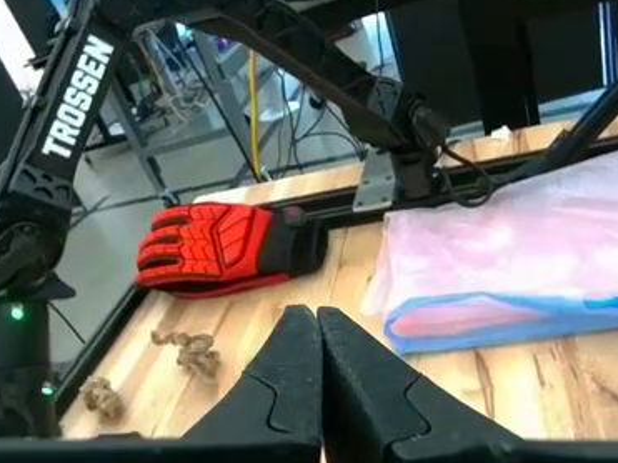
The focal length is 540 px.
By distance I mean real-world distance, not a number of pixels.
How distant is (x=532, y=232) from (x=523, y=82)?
446 millimetres

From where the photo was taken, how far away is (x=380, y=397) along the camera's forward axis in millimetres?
69

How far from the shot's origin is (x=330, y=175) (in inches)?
32.67

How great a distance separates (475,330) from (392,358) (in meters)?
0.410

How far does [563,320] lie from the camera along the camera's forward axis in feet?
1.456

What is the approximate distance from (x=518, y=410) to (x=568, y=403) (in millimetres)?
34

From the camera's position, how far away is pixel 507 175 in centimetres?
63.2

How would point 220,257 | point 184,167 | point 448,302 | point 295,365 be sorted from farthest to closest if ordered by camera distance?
point 184,167 > point 220,257 > point 448,302 > point 295,365

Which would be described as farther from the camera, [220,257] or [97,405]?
[220,257]

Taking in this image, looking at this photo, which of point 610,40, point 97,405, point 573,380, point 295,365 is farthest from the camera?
point 610,40

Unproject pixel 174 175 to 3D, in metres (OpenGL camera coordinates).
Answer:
(-0.852, 0.351, -3.355)

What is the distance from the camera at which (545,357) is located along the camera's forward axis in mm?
436

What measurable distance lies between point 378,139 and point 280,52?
164 mm

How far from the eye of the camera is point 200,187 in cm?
312.7

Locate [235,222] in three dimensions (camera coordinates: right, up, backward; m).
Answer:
(-0.091, 0.011, -0.662)

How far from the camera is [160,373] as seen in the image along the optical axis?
567mm

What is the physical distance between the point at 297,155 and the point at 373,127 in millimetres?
2429

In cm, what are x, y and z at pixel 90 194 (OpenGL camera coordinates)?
(-149.2, 25.7, -359.5)

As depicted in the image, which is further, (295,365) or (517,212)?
(517,212)

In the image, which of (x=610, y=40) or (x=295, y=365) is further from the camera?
(x=610, y=40)

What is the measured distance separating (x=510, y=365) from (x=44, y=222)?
14.72 inches

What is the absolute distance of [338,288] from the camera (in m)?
0.595

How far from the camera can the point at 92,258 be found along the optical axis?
2.793 meters
